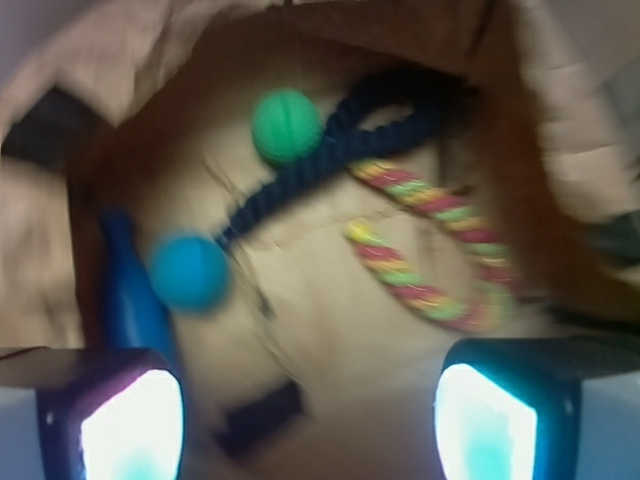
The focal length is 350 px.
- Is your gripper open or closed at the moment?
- It's open.
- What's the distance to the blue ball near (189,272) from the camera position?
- about 6.0 inches
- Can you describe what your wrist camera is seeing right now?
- I'm looking down into a space lined with crumpled brown paper. In it are a green ball, a blue ball, a dark navy twisted rope-like item, a multicoloured twisted piece bent into a U shape, and a blue bottle-shaped object. My two gripper fingers show at the bottom of the view, with bright light on them.
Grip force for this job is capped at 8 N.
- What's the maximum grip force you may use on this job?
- The grip force is capped at 8 N.
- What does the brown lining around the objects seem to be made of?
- Crumpled brown paper.
